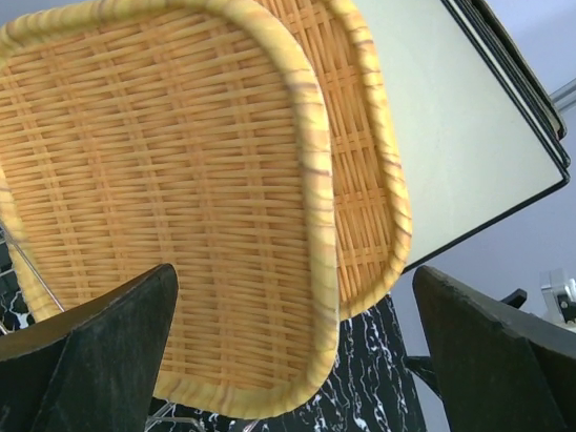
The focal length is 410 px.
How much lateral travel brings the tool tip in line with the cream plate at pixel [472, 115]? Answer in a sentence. Measured sideways from the fingers, the position of the cream plate at pixel [472, 115] is 96 millimeters right.
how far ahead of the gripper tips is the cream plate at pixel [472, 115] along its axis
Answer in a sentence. The forward distance from the fingertips along the tool axis to the cream plate at pixel [472, 115] is 114 millimeters.
